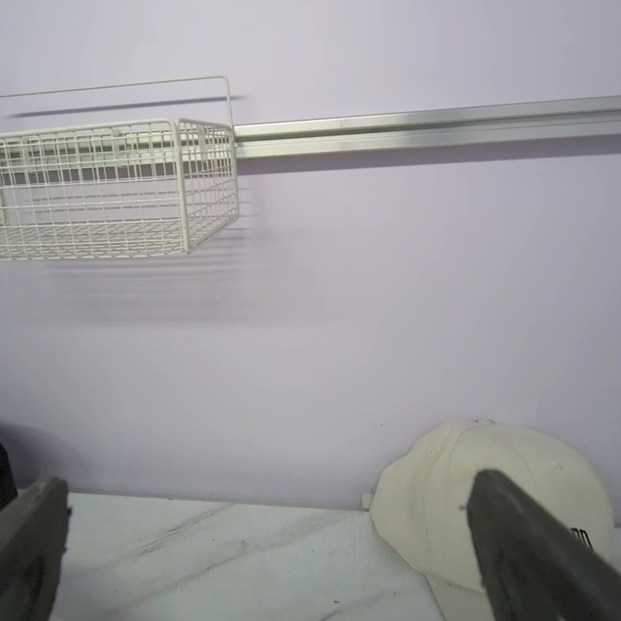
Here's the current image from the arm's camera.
> Shift the hand to face the cream fabric baseball cap: how much over and up or down (cm)?
right by 14.9cm; down by 30.6cm
> Robot self-check: advance 10cm in gripper direction; still short of the cream fabric baseball cap? Yes or no?
yes
